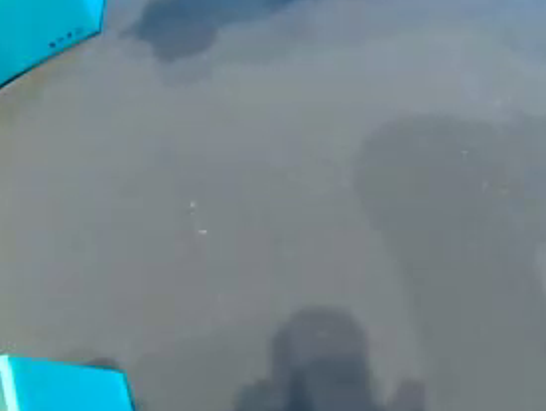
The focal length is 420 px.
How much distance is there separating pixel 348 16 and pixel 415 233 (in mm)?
266

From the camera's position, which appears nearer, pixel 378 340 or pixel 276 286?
pixel 378 340

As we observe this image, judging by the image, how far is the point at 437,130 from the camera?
36.5 centimetres

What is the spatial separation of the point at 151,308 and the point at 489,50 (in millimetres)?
427

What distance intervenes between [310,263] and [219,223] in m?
0.09

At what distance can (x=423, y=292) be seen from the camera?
1.007 ft

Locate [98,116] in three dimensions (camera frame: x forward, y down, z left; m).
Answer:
(0.427, -0.100, 0.195)

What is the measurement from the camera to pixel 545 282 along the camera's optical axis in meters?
0.29

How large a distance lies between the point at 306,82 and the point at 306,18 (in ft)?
0.33

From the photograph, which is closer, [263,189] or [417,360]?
[417,360]

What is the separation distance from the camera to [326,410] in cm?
28.2

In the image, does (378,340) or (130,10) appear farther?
(130,10)

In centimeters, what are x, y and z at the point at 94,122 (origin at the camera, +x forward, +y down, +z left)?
(42.4, -9.4, 19.8)

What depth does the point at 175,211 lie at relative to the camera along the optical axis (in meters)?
0.36

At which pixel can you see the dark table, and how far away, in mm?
[358, 141], 369 mm

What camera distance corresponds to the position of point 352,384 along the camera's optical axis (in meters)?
0.29

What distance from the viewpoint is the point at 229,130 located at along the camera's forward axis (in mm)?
391

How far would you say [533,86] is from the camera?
0.38 metres
